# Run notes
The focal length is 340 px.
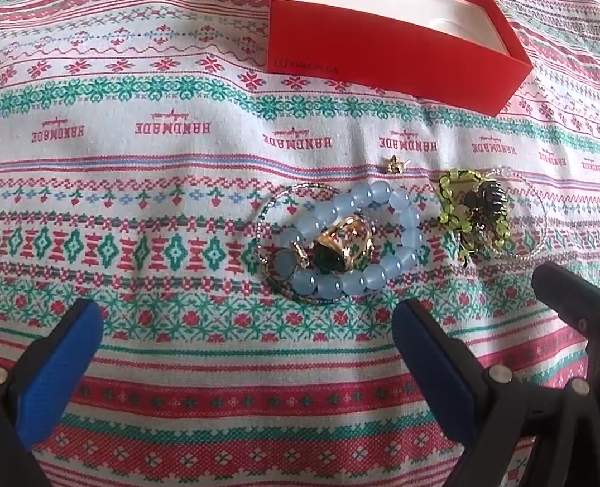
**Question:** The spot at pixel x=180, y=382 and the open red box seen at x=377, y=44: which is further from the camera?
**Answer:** The open red box seen at x=377, y=44.

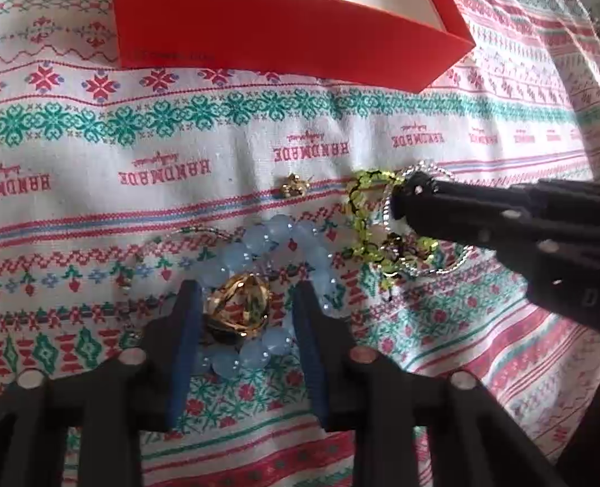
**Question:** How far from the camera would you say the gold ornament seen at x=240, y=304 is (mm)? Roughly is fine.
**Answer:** Roughly 132mm.

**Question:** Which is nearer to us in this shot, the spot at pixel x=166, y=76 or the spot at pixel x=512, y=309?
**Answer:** The spot at pixel x=166, y=76.

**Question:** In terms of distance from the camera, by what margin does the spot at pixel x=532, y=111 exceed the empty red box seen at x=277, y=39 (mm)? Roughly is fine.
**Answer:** Roughly 126mm.

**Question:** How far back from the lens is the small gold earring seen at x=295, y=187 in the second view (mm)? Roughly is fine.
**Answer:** Roughly 153mm.

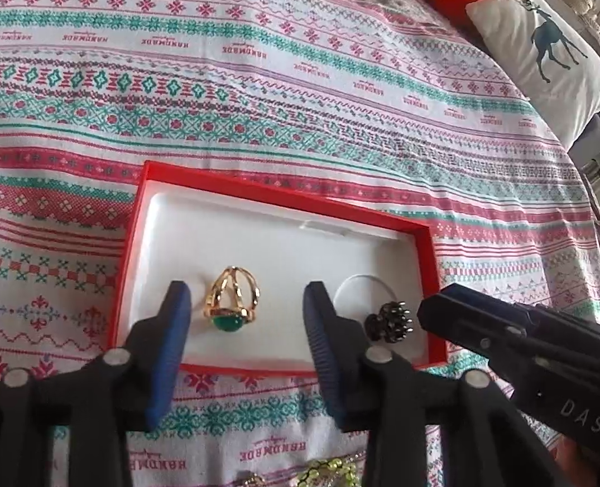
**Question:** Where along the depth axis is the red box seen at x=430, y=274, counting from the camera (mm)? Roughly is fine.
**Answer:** Roughly 209mm.

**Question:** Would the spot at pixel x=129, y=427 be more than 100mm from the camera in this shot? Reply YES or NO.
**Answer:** NO.

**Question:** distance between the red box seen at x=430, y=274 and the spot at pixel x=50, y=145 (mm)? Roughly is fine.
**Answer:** Roughly 247mm.

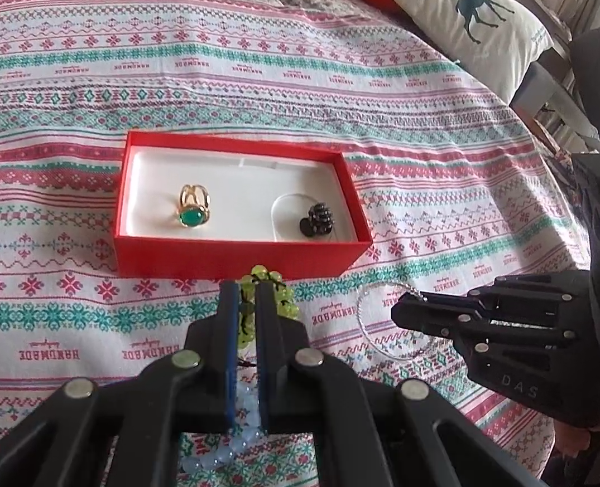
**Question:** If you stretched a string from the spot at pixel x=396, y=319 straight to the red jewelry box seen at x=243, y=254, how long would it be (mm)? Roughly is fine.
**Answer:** Roughly 106mm.

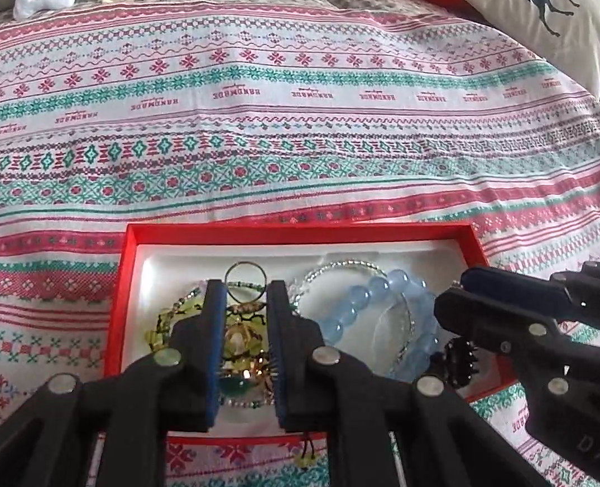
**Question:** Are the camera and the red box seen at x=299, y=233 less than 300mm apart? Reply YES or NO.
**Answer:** YES.

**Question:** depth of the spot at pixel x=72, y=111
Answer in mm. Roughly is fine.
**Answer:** Roughly 231mm.

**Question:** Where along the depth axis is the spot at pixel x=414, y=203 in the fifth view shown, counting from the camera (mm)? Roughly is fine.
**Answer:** Roughly 239mm.

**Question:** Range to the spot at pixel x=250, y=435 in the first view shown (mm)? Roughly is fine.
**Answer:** Roughly 128mm.

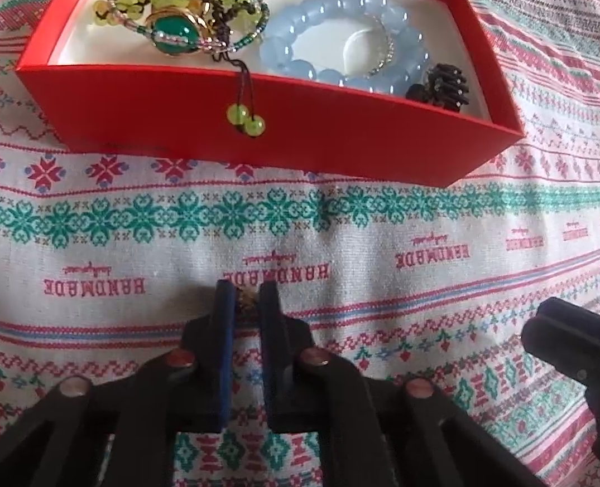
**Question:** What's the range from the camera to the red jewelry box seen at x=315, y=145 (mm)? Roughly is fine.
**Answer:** Roughly 119mm.

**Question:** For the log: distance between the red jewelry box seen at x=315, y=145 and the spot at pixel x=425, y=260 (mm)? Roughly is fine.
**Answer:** Roughly 70mm.

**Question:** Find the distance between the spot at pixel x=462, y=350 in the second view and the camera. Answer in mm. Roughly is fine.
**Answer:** Roughly 163mm.

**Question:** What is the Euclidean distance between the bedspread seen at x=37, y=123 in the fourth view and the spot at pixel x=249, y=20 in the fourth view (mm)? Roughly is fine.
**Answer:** Roughly 326mm.

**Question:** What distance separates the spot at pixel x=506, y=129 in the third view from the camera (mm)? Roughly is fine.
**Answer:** Roughly 410mm.

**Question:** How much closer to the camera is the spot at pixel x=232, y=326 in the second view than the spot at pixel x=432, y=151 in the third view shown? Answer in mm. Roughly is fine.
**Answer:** 230mm.

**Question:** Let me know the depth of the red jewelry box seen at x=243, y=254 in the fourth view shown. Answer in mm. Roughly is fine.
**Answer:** Roughly 219mm.

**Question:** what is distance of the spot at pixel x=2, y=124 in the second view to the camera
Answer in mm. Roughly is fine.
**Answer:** Roughly 90mm.

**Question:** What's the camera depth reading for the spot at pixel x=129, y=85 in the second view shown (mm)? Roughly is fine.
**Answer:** Roughly 131mm.

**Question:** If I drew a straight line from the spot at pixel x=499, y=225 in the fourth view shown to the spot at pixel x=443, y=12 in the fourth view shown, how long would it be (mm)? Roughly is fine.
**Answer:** Roughly 576mm.

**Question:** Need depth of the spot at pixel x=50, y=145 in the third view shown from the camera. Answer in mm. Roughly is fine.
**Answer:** Roughly 156mm.

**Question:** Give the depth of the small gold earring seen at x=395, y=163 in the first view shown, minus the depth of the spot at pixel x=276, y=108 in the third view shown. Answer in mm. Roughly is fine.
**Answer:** -72mm.

